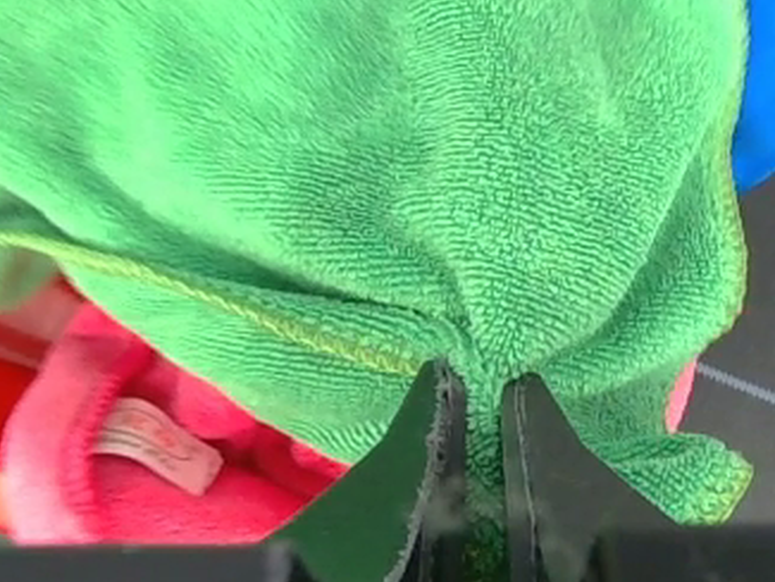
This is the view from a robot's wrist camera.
(1) For the green towel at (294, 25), what's the left/right correction for the gripper (m)?
Solution: Estimate: 0.032 m left.
(2) Compute the distance along the gripper's forward axis from the finger tips to the green towel. (in m)
Solution: Something like 0.052 m.
